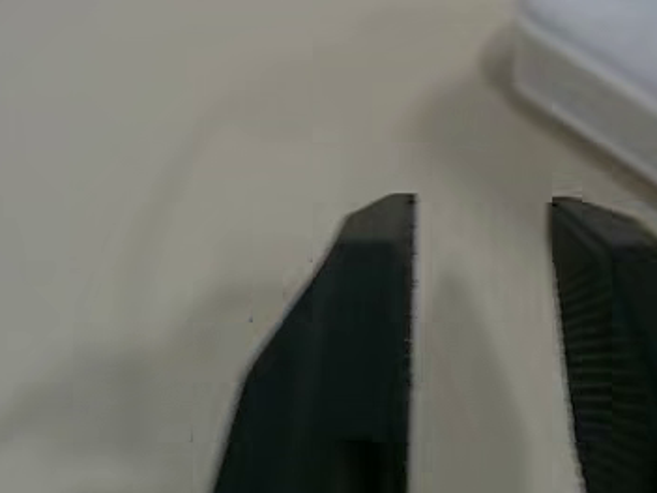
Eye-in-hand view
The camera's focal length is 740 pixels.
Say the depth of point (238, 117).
19.0 cm
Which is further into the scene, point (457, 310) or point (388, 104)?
point (388, 104)
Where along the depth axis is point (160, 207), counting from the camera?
17.9 cm
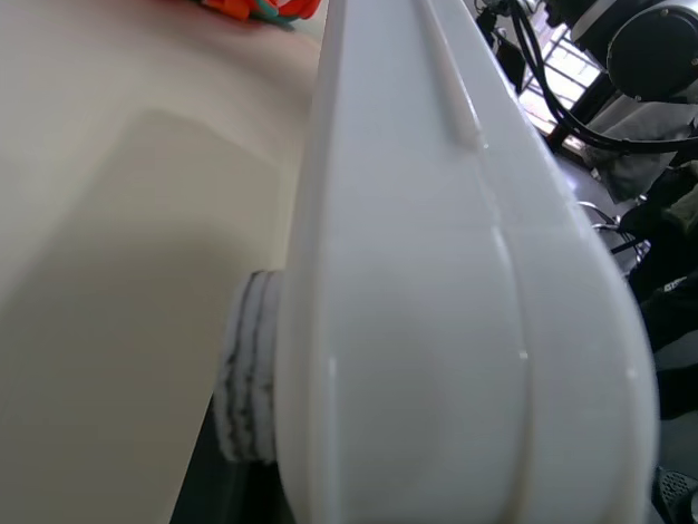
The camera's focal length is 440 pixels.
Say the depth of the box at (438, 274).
6.5 cm
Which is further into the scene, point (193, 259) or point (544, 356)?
point (193, 259)
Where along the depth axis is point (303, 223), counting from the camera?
7.3 cm
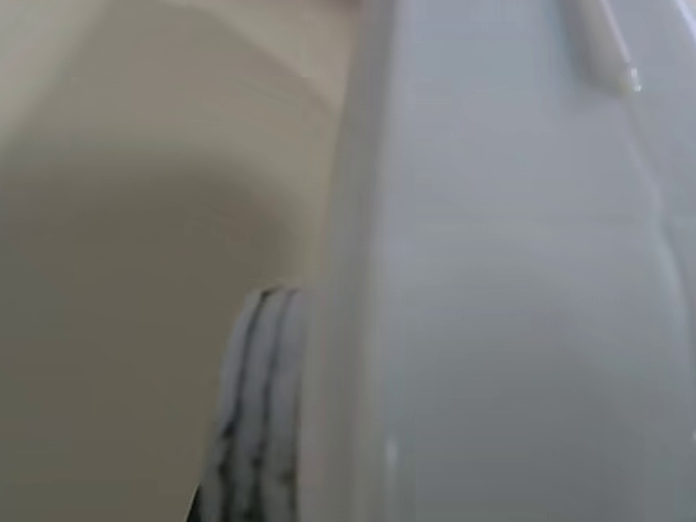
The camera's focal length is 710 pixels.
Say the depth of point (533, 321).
6.3 cm
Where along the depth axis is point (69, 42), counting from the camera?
21.9 cm
